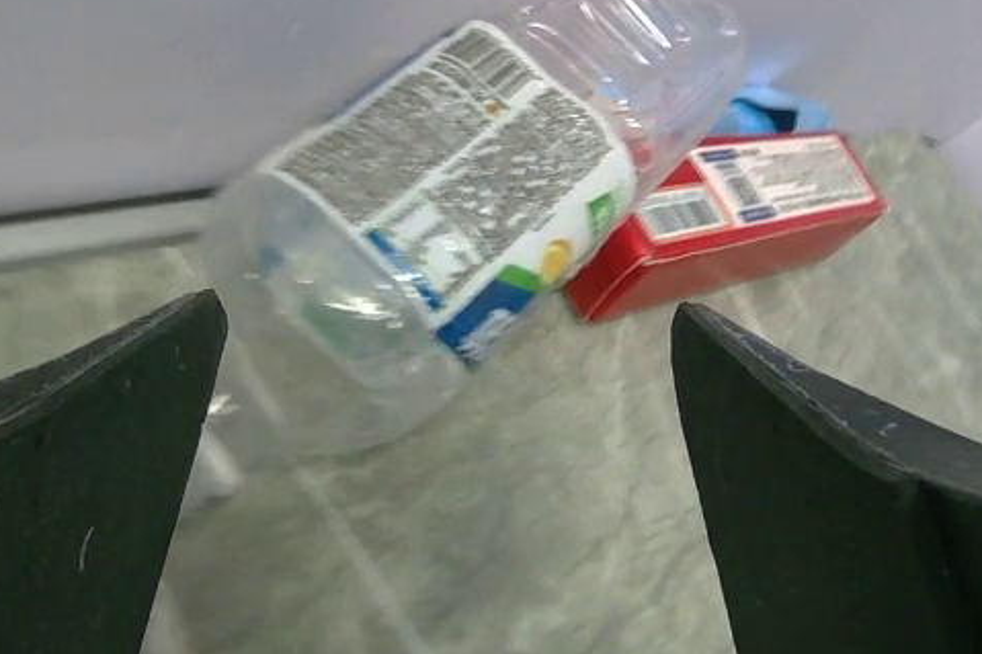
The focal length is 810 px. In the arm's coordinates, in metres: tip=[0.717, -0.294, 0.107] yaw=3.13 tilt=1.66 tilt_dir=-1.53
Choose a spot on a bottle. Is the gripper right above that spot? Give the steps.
Bottle: pixel (376, 255)
Spot straight below the gripper: (400, 365)
Error right in the image ≈ -0.013 m
Error up in the image ≈ 0.014 m
Image right, in the arm's axes = (cos(yaw), sin(yaw)) = (cos(3.13), sin(3.13)) = (-1.000, 0.012)
Image up, in the arm's axes = (-sin(yaw), cos(yaw)) = (-0.012, -1.000)
Move = error right × image right + error up × image up = -0.013 × (-1.000, 0.012) + 0.014 × (-0.012, -1.000) = (0.013, -0.014) m
Goal = tip + move = (0.717, -0.294) + (0.013, -0.014) = (0.730, -0.308) m
Length of the move = √(0.013² + (-0.014)²) = 0.019 m
Lined up (within 0.02 m)? 0.019 < 0.02, so yes
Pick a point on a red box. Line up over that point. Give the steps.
Red box: pixel (753, 206)
Spot straight below the gripper: (400, 365)
Error right in the image ≈ 0.141 m
Error up in the image ≈ 0.131 m
Image right, in the arm's axes = (cos(yaw), sin(yaw)) = (cos(3.13), sin(3.13)) = (-1.000, 0.012)
Image up, in the arm's axes = (-sin(yaw), cos(yaw)) = (-0.012, -1.000)
Move = error right × image right + error up × image up = 0.141 × (-1.000, 0.012) + 0.131 × (-0.012, -1.000) = (-0.143, -0.129) m
Goal = tip + move = (0.717, -0.294) + (-0.143, -0.129) = (0.574, -0.423) m
Length of the move = √((-0.143)² + (-0.129)²) = 0.193 m
Already lined up (within 0.02 m)? 0.193 ≥ 0.02, so no
